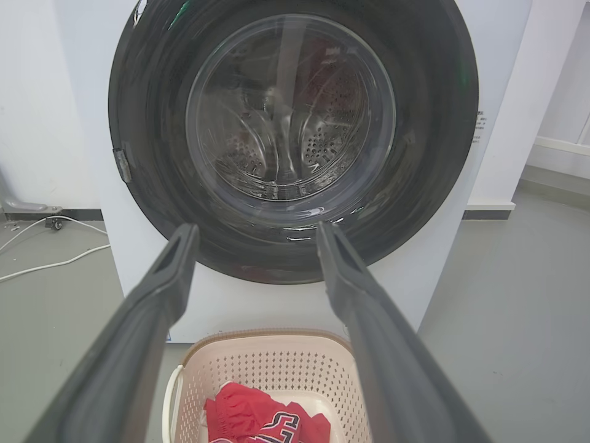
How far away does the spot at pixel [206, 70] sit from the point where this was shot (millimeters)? It's roughly 394 millimeters from the lens.
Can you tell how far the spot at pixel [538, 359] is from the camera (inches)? 28.1 inches or so.
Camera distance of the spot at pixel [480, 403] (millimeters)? The camera is 613 millimeters from the spot at pixel [480, 403].
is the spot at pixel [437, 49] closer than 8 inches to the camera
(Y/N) N
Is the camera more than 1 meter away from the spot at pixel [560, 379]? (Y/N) N
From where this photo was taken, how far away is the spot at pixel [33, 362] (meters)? I'd estimate 0.592 meters.
